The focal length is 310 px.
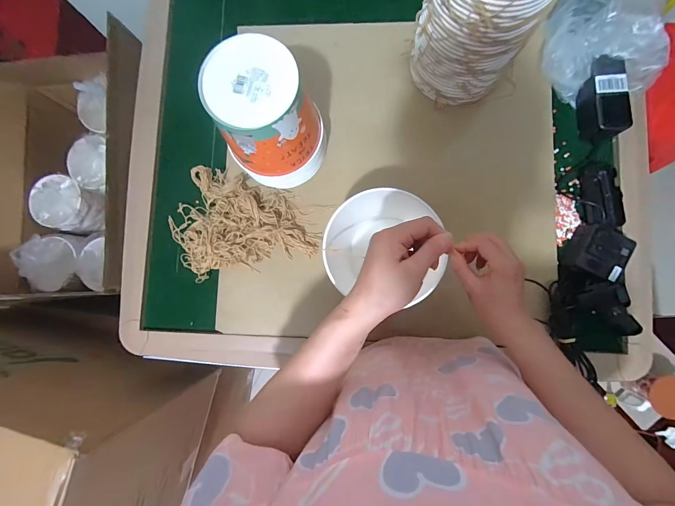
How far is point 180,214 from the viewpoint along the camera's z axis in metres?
0.584

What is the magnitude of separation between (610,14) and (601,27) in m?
0.018

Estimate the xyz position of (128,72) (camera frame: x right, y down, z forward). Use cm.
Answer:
(-48.8, -42.2, 72.5)

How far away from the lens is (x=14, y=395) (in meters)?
0.562

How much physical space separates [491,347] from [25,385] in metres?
0.815

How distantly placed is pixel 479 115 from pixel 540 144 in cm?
11.8

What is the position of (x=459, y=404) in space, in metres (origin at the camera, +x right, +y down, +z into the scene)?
(0.122, 0.151, 0.310)

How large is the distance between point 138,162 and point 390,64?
52.3 centimetres

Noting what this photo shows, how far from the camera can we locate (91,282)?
2.981ft

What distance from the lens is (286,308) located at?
559mm

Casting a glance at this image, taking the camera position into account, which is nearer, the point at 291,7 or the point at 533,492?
the point at 533,492

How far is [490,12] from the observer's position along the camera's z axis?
1.217ft

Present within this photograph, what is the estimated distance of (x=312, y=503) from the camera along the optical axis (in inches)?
8.37

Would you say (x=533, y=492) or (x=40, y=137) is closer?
(x=533, y=492)

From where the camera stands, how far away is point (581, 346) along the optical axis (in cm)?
50.5

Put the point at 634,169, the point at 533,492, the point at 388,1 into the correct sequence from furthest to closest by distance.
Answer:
the point at 388,1, the point at 634,169, the point at 533,492

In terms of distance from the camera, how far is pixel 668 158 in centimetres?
84.4

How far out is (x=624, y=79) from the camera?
0.513m

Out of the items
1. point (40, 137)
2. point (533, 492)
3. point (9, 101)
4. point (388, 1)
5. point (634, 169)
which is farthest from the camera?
point (9, 101)

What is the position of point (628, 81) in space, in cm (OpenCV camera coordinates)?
(50.1, -29.4, 53.2)

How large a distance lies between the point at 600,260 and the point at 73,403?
1040 mm

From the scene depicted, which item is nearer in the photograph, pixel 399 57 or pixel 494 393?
pixel 494 393

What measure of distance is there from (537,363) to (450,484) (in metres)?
0.180
